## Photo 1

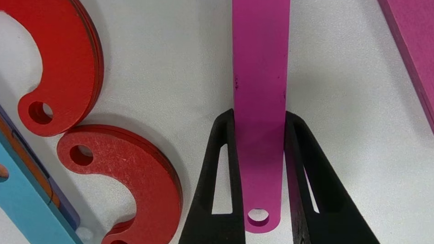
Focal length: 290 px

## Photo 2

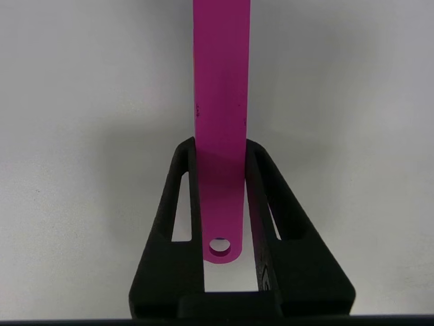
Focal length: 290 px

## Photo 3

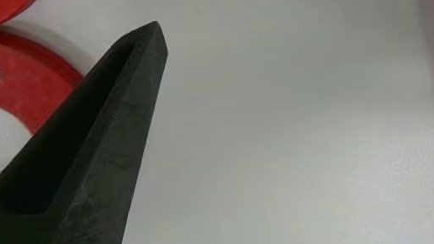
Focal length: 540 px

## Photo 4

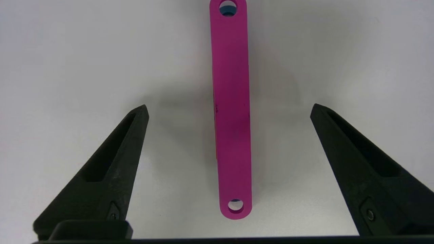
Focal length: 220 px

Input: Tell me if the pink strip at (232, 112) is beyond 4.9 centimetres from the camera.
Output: Yep
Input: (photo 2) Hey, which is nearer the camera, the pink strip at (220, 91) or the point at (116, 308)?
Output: That would be the pink strip at (220, 91).
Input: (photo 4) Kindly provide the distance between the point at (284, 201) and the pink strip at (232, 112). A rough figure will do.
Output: Looks like 8 centimetres.
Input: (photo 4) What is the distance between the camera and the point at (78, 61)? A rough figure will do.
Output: Its depth is about 13 centimetres.
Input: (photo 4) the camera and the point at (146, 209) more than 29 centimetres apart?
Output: Nope
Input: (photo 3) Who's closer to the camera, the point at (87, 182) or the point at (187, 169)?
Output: That's the point at (87, 182).
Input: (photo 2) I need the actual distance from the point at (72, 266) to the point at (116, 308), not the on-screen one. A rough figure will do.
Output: About 3 centimetres apart.
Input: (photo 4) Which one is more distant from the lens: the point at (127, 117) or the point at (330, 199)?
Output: That's the point at (330, 199).
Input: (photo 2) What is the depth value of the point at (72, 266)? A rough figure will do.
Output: Approximately 14 centimetres.
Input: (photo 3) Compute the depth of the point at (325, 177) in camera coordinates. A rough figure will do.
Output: Depth: 18 centimetres.
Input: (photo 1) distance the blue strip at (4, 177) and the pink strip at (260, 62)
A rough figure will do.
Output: 12 centimetres or so.
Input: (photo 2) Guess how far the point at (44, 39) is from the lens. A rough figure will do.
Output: 12 centimetres.
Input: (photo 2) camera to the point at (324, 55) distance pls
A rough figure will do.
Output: About 14 centimetres.
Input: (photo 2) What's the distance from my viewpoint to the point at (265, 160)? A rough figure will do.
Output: Depth: 11 centimetres.
